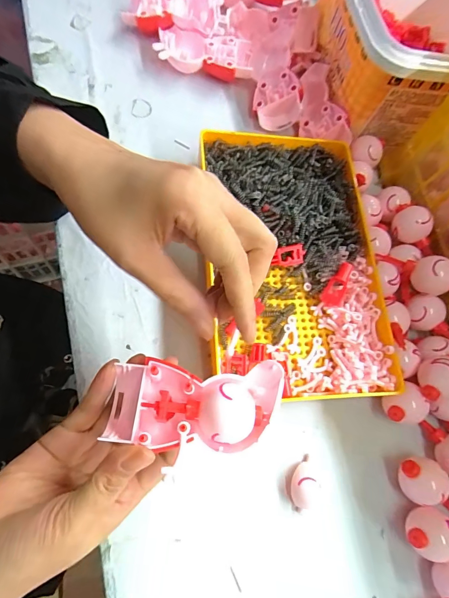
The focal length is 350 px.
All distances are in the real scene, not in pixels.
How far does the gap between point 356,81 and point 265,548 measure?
0.413 meters

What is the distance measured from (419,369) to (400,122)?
0.257 m

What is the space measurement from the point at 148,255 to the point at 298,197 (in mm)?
184

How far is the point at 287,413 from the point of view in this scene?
10.97 inches

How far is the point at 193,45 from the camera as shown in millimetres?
395

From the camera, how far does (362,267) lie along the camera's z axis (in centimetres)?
30.7

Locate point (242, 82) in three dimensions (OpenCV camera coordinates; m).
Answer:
(0.021, -0.242, 0.395)

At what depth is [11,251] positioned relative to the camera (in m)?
0.877

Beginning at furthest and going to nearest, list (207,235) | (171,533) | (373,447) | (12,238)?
(12,238), (373,447), (171,533), (207,235)

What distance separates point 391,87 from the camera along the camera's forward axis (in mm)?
323

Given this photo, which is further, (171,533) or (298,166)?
(298,166)

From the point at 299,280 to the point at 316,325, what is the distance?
4.3cm

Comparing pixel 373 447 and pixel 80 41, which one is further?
pixel 80 41

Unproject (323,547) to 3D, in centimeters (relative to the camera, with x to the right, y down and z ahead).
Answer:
(7.4, 18.6, 25.4)

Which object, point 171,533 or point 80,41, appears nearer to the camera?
point 171,533

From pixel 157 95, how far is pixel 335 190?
21.6cm

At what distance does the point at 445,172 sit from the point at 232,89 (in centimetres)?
24.2

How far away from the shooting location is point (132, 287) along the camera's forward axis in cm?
29.7

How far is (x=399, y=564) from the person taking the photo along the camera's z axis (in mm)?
259

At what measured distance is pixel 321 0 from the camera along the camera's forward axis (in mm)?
406

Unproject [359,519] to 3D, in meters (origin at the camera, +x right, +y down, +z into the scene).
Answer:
(0.105, 0.173, 0.266)

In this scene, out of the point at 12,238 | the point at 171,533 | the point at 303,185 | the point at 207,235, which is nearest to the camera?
the point at 207,235

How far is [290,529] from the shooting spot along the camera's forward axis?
25.4cm
